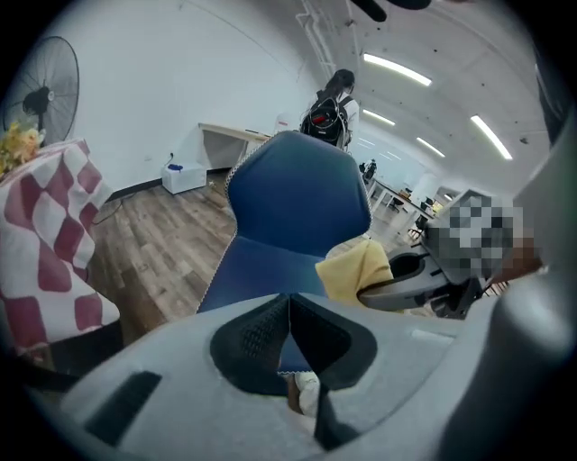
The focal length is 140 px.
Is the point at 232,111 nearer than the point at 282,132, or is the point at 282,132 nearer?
the point at 282,132

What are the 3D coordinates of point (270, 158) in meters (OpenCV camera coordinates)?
(-0.048, -0.190, 0.356)

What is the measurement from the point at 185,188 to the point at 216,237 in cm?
89.7

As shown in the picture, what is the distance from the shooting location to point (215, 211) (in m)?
1.272

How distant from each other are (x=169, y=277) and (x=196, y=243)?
0.324 meters

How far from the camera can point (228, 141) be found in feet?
6.117

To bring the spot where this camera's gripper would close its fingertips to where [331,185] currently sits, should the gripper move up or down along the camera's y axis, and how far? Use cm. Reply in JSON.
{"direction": "up", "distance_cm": 18.0}

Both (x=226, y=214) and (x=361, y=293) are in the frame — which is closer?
(x=361, y=293)

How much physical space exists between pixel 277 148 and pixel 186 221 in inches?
43.40

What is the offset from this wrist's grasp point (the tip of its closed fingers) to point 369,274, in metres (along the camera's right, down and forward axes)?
(0.080, -0.002, 0.020)

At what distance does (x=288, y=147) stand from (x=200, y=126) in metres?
1.811

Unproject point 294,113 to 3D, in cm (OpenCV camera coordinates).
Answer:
(15.1, -275.2, 274.1)

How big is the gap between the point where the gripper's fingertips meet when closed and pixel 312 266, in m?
0.394

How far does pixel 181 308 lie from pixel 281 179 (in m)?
0.792

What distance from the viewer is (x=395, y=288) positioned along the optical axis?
0.116m

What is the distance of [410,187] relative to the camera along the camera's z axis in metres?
4.314

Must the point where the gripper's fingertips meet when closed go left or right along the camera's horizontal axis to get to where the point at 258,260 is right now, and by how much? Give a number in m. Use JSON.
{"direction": "left", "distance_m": 0.106}

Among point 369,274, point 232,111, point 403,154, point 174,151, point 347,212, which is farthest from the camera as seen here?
point 403,154

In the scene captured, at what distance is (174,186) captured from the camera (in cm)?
121.4

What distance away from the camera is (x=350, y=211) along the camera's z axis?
42.2cm

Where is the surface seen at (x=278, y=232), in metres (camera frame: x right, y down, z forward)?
(-0.035, 0.022, 0.473)

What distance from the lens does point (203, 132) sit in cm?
141.7

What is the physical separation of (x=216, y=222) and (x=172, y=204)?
21.68 inches

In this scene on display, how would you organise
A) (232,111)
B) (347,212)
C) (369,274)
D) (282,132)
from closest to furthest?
(369,274) < (282,132) < (347,212) < (232,111)

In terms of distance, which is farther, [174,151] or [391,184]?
[391,184]

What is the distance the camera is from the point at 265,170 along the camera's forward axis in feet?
1.189

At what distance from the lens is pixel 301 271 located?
1.485ft
